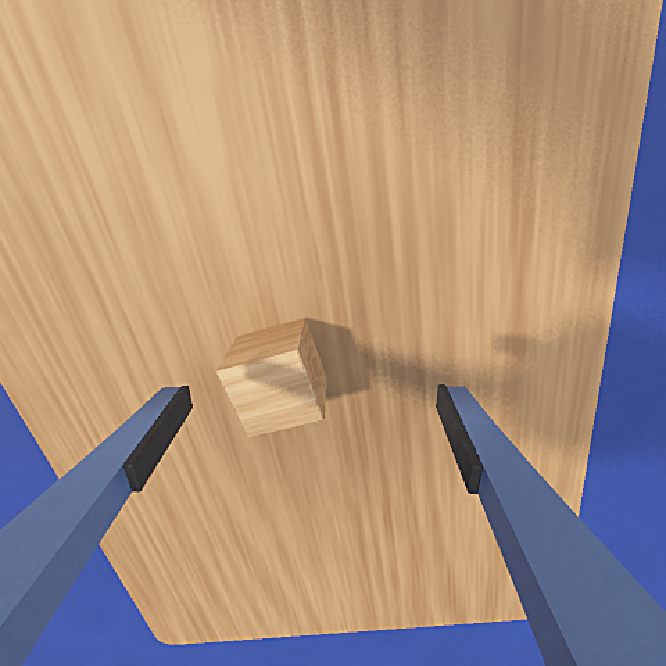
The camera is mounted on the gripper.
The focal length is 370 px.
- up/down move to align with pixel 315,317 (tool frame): up 0.2cm
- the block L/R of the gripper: left
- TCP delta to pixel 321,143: right 0.0cm; up 6.9cm; forward 5.7cm
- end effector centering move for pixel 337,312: right 0.6cm; up 0.4cm
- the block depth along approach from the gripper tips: 2.5cm
